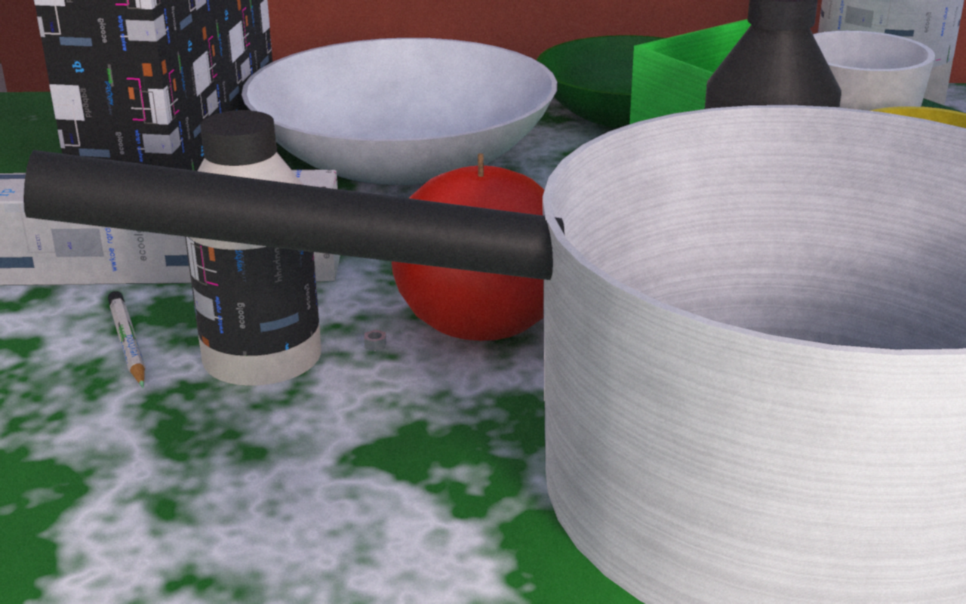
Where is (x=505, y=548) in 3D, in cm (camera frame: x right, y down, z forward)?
(0.8, 8.8, 44.1)

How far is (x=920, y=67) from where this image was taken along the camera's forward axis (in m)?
0.597

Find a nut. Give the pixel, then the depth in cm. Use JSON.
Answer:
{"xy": [375, 340], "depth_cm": 56.0}

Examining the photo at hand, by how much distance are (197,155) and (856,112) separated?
1.177 feet

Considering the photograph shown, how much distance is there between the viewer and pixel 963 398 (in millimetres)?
343

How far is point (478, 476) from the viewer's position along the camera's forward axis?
1.571 ft

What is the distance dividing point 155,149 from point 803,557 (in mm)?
414

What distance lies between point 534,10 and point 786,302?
1.994ft

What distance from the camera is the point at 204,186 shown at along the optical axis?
1.283 feet

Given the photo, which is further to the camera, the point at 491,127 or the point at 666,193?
the point at 491,127

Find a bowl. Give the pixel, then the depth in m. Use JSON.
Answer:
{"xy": [401, 106], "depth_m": 0.815}

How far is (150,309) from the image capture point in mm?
598

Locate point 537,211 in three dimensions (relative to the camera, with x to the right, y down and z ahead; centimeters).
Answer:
(2.4, -4.0, 53.6)

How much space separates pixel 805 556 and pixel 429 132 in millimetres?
477

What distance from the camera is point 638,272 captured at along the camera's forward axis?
0.523 metres

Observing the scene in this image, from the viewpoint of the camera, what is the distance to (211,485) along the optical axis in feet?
1.558

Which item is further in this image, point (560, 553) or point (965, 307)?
point (965, 307)

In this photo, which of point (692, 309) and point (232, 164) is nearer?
point (232, 164)

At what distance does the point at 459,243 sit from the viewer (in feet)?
1.326
